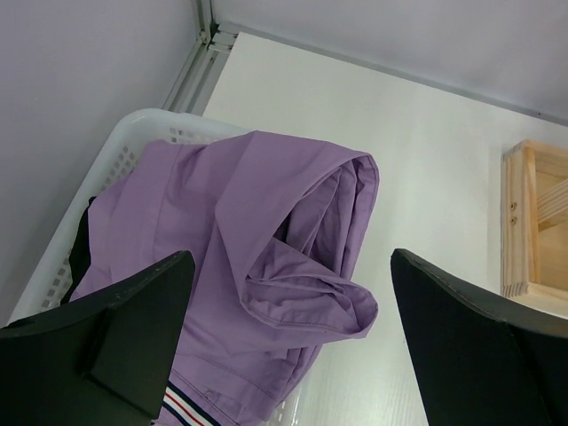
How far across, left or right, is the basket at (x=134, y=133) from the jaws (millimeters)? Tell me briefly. 182 mm left, approximately.
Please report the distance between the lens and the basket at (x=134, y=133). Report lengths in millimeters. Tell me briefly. I'd estimate 400 mm.
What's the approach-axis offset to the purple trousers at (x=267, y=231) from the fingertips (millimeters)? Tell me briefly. Roughly 66 mm.
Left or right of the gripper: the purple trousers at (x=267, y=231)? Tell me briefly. Left!
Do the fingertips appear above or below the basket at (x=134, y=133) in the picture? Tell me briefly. In the picture, the fingertips are below the basket at (x=134, y=133).
